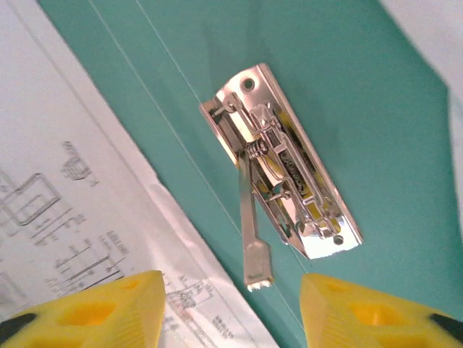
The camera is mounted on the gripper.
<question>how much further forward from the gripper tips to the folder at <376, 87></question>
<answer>Roughly 0.054 m.</answer>
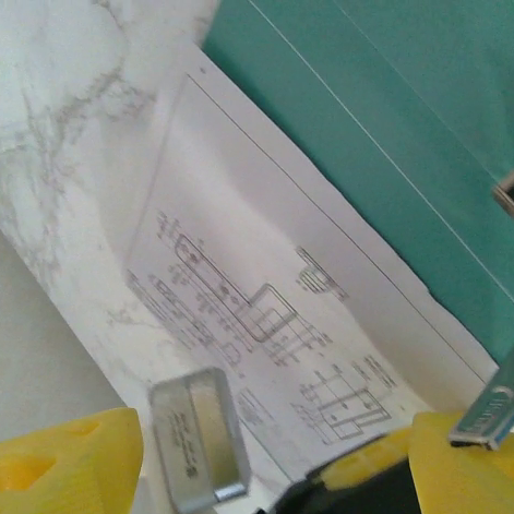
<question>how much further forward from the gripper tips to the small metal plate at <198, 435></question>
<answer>Roughly 0.034 m.</answer>
